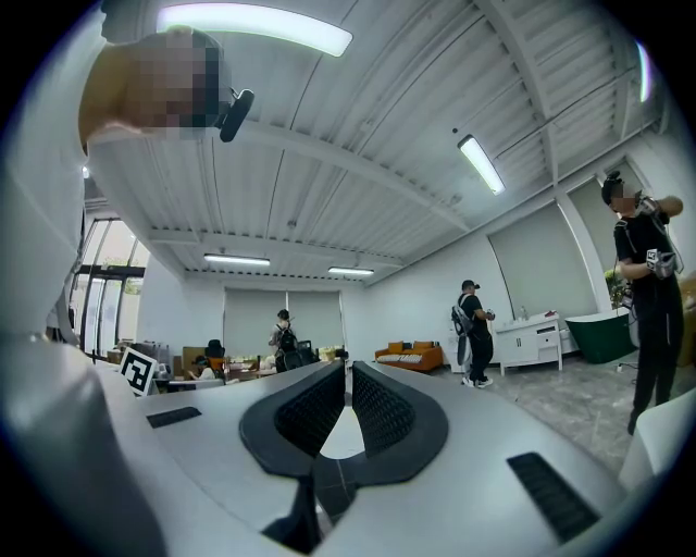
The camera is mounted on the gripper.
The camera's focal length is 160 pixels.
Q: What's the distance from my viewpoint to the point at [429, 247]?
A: Roughly 358.7 cm.
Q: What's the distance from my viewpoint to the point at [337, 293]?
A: Roughly 524.4 cm.
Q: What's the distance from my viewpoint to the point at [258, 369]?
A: Roughly 339.3 cm.
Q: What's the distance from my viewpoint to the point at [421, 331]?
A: Roughly 379.3 cm.
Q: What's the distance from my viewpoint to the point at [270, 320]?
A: Roughly 408.7 cm.
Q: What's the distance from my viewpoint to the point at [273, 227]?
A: Roughly 244.8 cm.
